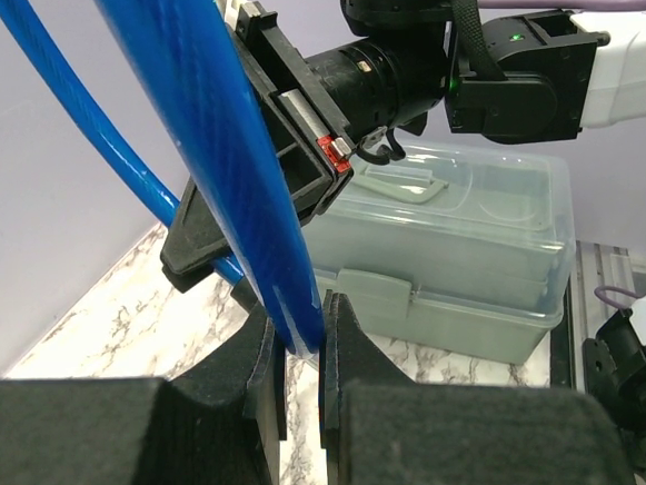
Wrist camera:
Input: How much further away from here is point x=56, y=141 than point x=386, y=204, in cm? Format: JSON
Output: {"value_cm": 14.1}
Input: I'm trying to figure out if point x=310, y=322 or point x=426, y=164 is closer to the camera. Which? Format: JSON
Output: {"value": "point x=310, y=322"}
Input: Which of point x=533, y=141 and point x=245, y=110 is the camera farther from? Format: JSON
Output: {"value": "point x=533, y=141"}
Input: Tell me the distance from the viewpoint to point x=393, y=372. Measure in cm. Format: JSON
Output: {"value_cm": 8.1}
Input: How far from point x=393, y=372 is point x=310, y=322, in cm? Format: JSON
Output: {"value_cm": 2.2}
